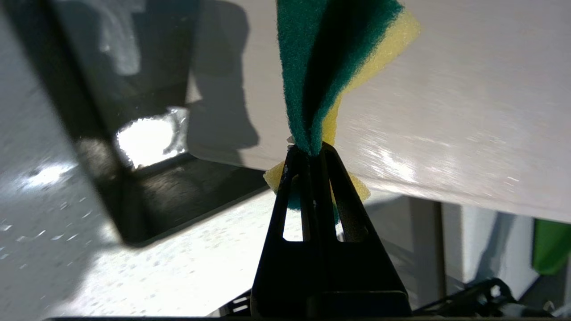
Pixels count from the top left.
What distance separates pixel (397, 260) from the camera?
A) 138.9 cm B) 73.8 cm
B
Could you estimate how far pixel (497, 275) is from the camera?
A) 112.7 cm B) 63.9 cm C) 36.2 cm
B
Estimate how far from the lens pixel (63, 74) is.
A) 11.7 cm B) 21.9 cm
B
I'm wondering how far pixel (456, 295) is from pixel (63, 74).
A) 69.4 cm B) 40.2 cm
A
